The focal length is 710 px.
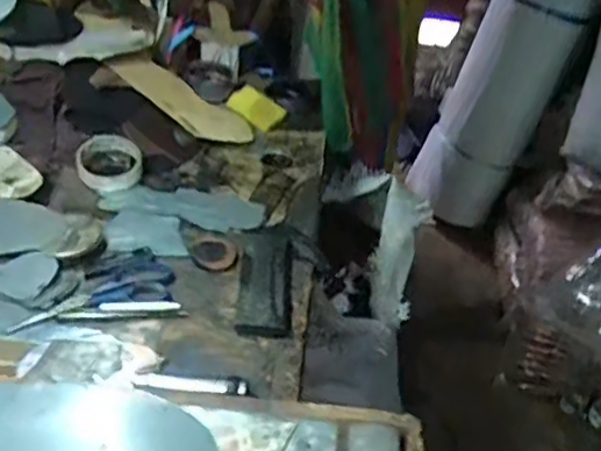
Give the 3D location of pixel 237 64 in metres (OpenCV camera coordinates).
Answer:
(-0.106, -0.272, 1.201)

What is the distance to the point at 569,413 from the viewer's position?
68.03 inches

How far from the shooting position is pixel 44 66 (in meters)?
1.054

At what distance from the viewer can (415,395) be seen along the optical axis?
1760 millimetres

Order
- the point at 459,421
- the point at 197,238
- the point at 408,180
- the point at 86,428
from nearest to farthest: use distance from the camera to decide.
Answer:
the point at 86,428, the point at 197,238, the point at 459,421, the point at 408,180

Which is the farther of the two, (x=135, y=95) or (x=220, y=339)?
(x=135, y=95)

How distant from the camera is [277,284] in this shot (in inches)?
30.99

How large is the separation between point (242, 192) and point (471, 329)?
127.4cm

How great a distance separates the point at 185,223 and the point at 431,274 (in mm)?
1246

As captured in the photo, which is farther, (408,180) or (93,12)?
(408,180)

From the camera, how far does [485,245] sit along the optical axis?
2.110m

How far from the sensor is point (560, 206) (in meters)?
1.967

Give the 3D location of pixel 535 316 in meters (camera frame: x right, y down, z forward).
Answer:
(0.563, 0.219, 1.706)

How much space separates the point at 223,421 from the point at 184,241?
10.98 inches

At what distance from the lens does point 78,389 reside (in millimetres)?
643

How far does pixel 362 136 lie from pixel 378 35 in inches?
6.55

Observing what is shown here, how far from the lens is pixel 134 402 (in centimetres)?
62.9

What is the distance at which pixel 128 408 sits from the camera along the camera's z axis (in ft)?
2.056

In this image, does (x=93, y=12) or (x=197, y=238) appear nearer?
(x=197, y=238)

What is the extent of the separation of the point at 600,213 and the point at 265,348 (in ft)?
4.714

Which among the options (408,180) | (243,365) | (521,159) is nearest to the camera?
(243,365)

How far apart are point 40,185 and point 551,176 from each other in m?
1.536

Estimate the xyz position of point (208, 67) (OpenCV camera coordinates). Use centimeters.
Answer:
(-15.5, -26.7, 120.4)
